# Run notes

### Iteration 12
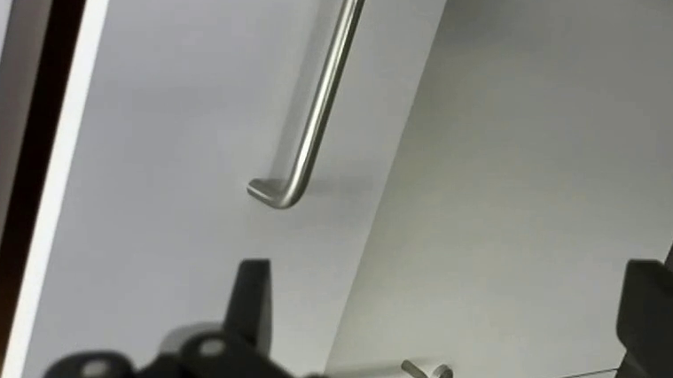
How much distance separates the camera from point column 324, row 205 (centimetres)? roughly 31.0 centimeters
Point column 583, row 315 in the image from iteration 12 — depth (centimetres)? roughly 68.8 centimeters

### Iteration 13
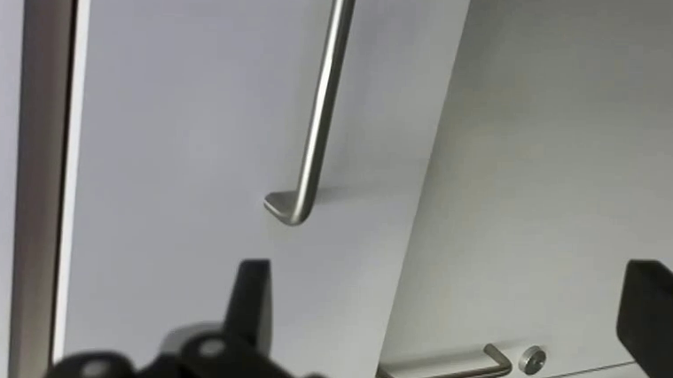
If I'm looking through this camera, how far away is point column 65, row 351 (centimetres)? roughly 25.1 centimeters

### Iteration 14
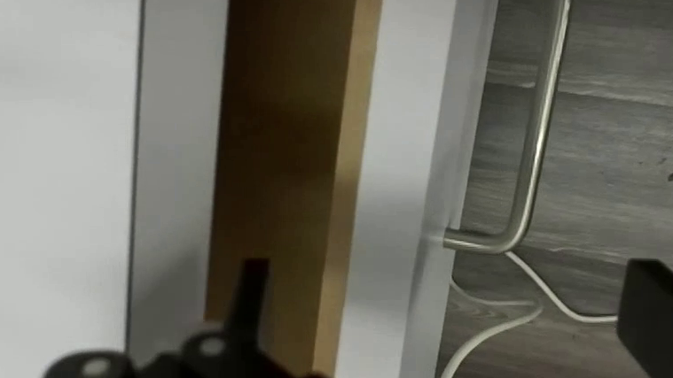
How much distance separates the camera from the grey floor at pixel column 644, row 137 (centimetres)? roughly 91.6 centimeters
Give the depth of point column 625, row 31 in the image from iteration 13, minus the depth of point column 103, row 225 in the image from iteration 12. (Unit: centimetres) 19.2 centimeters
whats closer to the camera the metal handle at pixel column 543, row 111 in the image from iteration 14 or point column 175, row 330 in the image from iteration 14 point column 175, row 330 in the image from iteration 14
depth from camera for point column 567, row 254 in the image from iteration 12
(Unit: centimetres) roughly 61.4 centimeters
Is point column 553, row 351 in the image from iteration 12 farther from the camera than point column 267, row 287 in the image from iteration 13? yes
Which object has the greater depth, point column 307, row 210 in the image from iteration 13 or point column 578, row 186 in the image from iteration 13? point column 578, row 186 in the image from iteration 13
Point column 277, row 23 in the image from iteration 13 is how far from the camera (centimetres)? roughly 25.0 centimeters
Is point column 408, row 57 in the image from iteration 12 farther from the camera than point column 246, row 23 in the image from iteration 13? yes
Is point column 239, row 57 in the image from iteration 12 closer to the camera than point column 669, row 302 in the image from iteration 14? no
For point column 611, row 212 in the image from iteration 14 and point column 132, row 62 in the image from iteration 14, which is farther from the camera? point column 611, row 212 in the image from iteration 14
